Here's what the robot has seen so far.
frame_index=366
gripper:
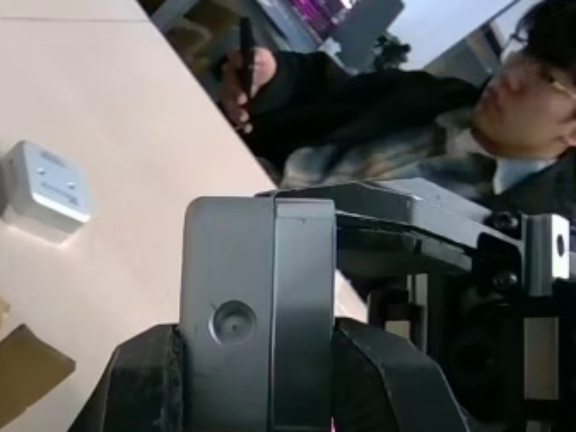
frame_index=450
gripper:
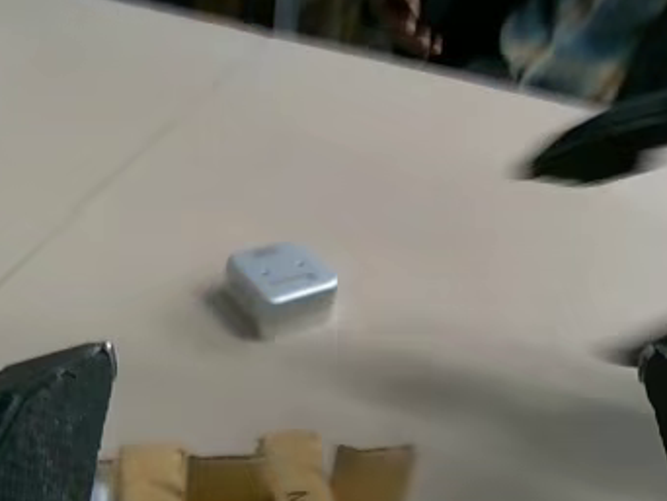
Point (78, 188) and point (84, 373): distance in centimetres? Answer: 34.2 cm
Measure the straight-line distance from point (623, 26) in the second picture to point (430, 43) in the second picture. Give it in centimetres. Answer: 23.4 cm
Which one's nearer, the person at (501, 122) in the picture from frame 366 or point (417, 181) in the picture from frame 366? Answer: Point (417, 181) in the picture from frame 366
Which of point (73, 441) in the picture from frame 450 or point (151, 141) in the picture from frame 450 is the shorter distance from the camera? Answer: Point (73, 441) in the picture from frame 450
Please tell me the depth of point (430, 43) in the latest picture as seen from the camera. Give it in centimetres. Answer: 101.0 cm
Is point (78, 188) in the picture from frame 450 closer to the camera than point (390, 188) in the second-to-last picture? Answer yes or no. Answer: No
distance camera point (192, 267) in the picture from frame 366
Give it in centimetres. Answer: 10.0 cm
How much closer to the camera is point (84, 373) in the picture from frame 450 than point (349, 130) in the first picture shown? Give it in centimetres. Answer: 96.6 cm
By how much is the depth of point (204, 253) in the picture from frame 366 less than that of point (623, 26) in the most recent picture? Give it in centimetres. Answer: 87.3 cm
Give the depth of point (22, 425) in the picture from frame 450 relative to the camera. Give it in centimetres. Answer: 7.1 cm
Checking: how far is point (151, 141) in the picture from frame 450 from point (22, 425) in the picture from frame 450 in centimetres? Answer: 41.9 cm
